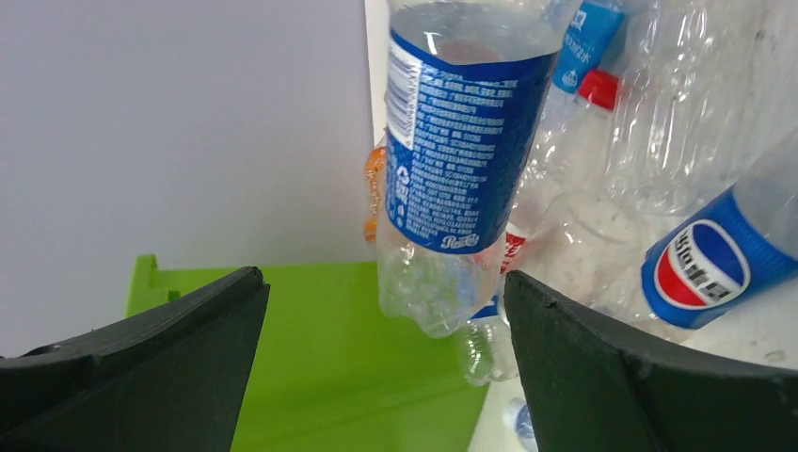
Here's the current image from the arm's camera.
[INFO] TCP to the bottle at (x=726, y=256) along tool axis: 0.043 metres
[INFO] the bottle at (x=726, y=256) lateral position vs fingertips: 0.177 metres to the right
